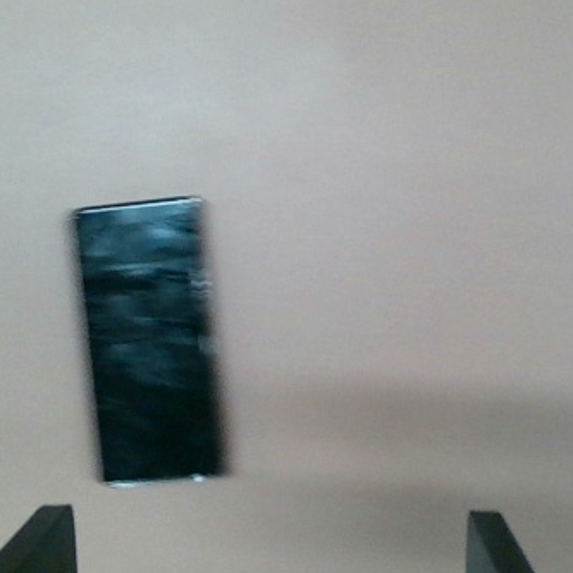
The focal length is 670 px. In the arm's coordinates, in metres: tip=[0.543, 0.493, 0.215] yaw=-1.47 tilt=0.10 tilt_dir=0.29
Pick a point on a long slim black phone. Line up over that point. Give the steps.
Long slim black phone: pixel (147, 283)
Where the gripper would land: (305, 380)
Gap right in the image ≈ -0.089 m
Gap up in the image ≈ 0.057 m
Image right, in the arm's axes = (cos(yaw), sin(yaw)) = (cos(-1.47), sin(-1.47)) = (0.101, -0.995)
Image up, in the arm's axes = (-sin(yaw), cos(yaw)) = (0.995, 0.101)
Move = gap right × image right + gap up × image up = -0.089 × (0.101, -0.995) + 0.057 × (0.995, 0.101) = (0.048, 0.094) m
Target = tip + move = (0.543, 0.493) + (0.048, 0.094) = (0.591, 0.587) m
Length of the move = √(0.048² + 0.094²) = 0.106 m
Lined up before the move (within 0.02 m)? 0.106 ≥ 0.02, so no
